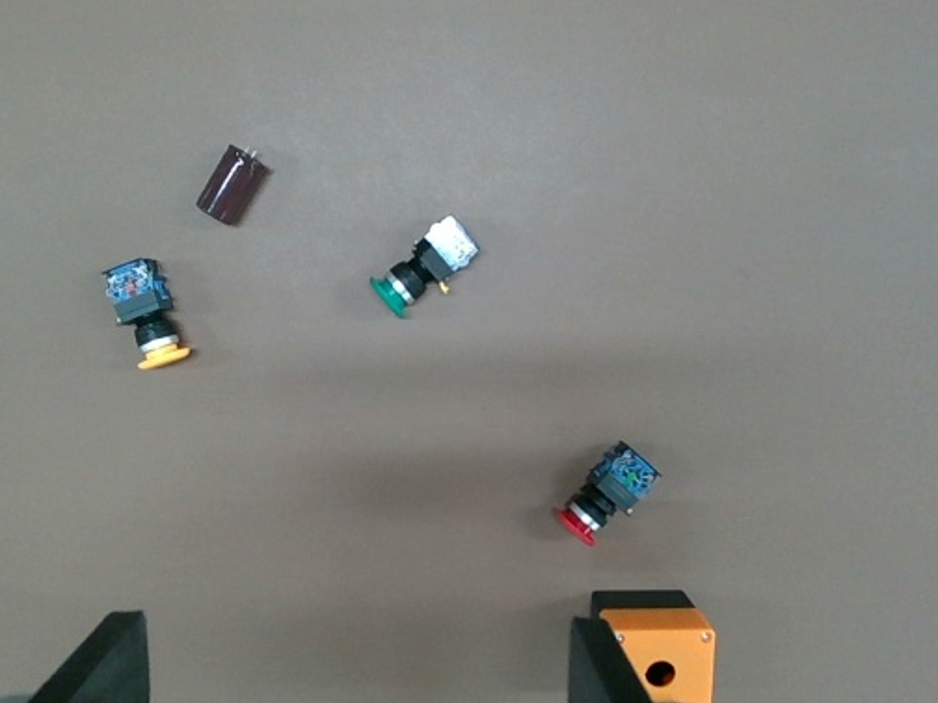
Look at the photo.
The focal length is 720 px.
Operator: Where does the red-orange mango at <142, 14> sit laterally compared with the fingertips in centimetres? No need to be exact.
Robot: No red-orange mango visible
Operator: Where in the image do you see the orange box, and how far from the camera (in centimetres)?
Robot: <659, 651>, 52 cm
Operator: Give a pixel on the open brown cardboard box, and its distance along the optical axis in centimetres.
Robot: Not in frame
